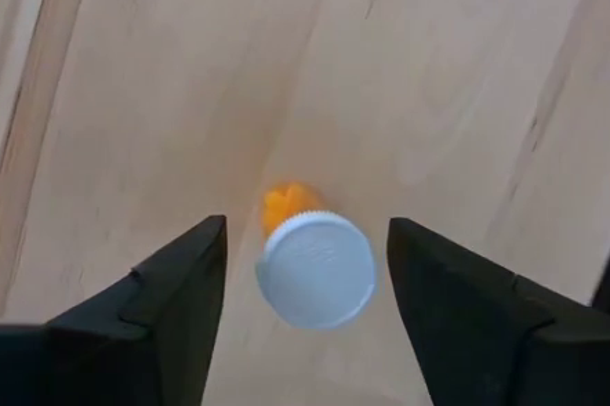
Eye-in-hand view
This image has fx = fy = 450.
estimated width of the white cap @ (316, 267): 27 mm
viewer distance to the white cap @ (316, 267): 102 mm
